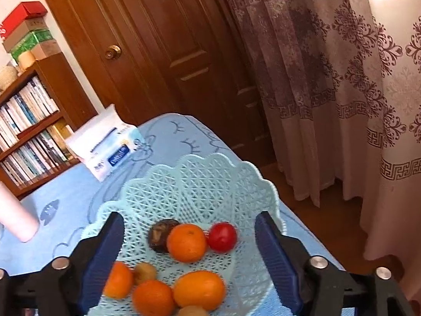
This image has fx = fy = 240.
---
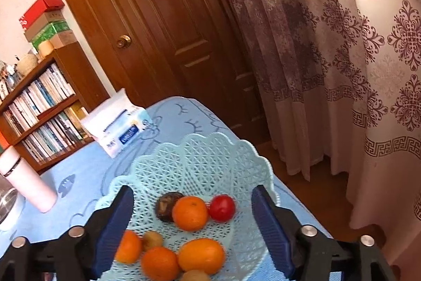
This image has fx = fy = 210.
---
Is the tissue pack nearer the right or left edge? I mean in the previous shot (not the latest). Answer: left
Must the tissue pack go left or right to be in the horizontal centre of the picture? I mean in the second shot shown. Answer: right
